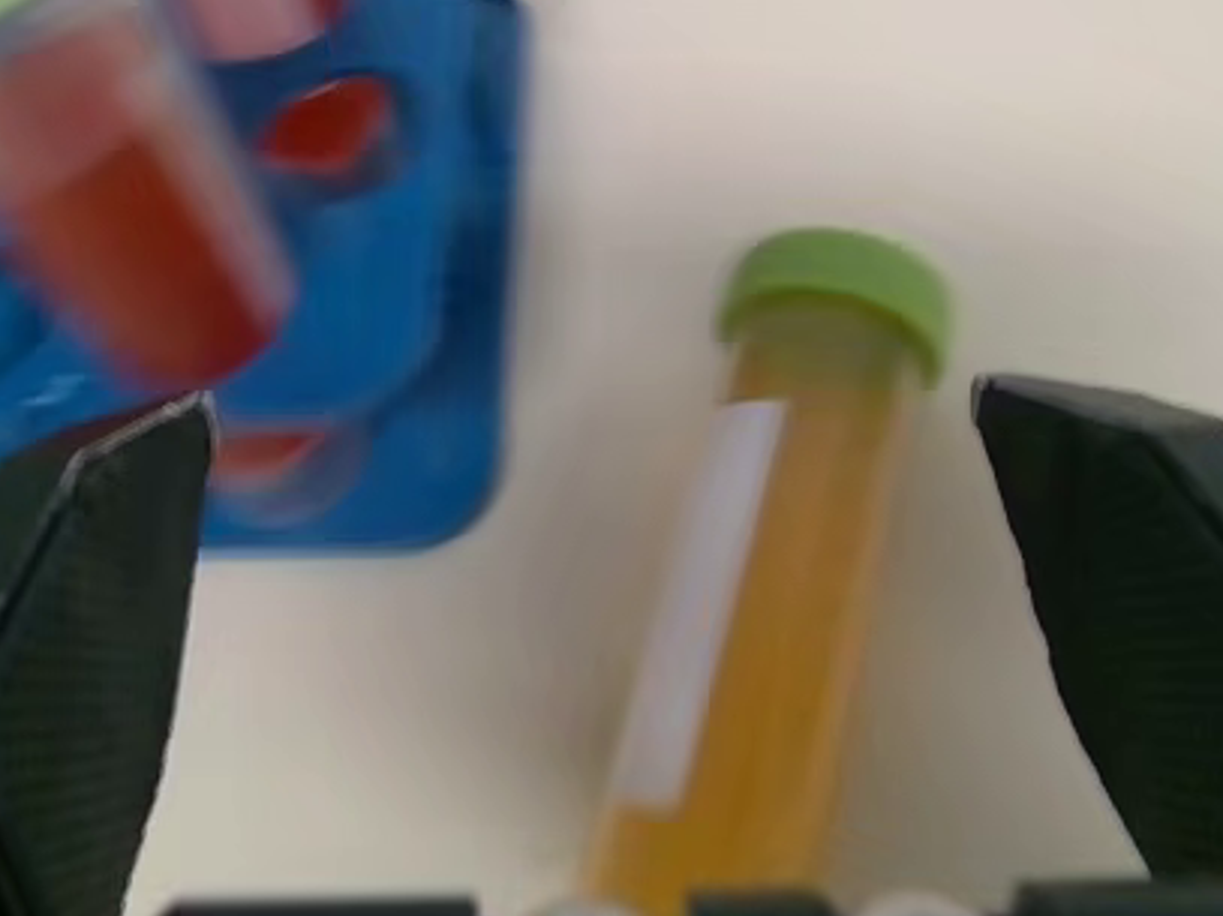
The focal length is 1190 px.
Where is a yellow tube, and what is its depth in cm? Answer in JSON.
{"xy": [761, 551], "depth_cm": 15.4}
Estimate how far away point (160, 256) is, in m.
0.14
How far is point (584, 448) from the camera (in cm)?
19.5
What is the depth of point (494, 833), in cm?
16.5
